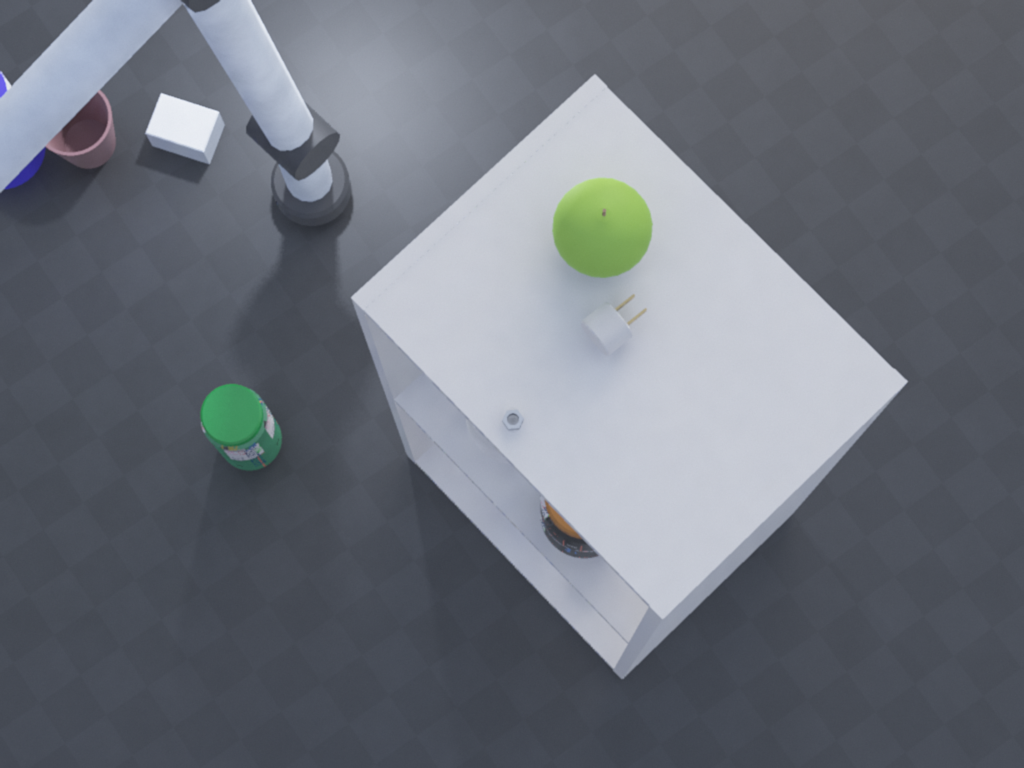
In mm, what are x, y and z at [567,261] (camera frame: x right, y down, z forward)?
(37, -83, 1392)

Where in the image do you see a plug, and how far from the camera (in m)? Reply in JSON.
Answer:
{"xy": [609, 327], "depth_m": 1.391}

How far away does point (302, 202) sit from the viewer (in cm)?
207.0

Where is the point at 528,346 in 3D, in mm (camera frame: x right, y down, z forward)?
(11, -26, 1415)

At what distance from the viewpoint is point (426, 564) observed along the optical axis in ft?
6.66

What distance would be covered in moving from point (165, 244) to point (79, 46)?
2.081ft

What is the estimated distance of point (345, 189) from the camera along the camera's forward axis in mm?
2075

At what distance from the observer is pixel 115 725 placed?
6.567 feet

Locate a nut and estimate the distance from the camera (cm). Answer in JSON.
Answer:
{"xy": [510, 413], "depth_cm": 139.8}

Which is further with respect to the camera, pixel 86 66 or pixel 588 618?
pixel 588 618

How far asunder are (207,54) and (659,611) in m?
1.00

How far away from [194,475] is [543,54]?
56.1 cm

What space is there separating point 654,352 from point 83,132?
0.92 meters

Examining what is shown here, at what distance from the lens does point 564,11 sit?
84.46 inches

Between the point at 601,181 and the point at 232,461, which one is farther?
the point at 232,461

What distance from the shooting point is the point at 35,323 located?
82.03 inches

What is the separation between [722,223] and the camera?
4.695ft

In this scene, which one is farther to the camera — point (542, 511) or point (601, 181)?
point (542, 511)

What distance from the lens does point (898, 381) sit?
1407 mm
